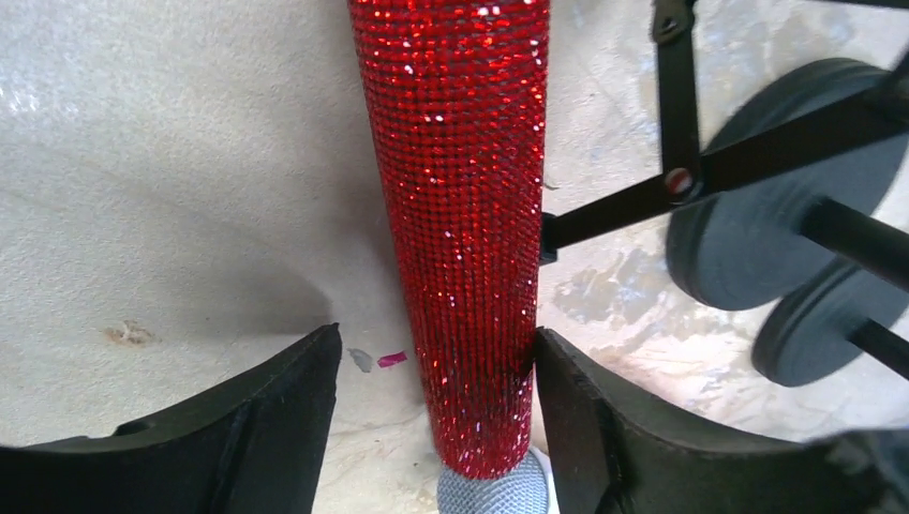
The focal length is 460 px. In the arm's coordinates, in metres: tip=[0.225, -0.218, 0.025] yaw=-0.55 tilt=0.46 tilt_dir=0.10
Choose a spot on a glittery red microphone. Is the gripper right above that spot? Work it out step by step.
Glittery red microphone: at (449, 53)
Spot straight below the gripper: (436, 336)
Offset right in the image ~ -0.005 m, after correcting for the viewing angle (in raw pixels, the point is right of the landing spot)
Offset up in the image ~ 0.088 m
Image right, in the arm's axes = (cos(yaw), sin(yaw)) = (cos(-0.55), sin(-0.55)) = (0.853, -0.523)
Image up, in the arm's axes = (-sin(yaw), cos(yaw)) = (0.523, 0.853)
Move = offset right * image right + offset up * image up = -0.005 * (0.853, -0.523) + 0.088 * (0.523, 0.853) = (0.042, 0.078) m
Goal = tip + move = (0.225, -0.218) + (0.042, 0.078) = (0.267, -0.140) m
Distance to move = sqrt(0.042**2 + 0.078**2) = 0.089 m
Lined up (within 0.02 m)? 0.089 >= 0.02, so no
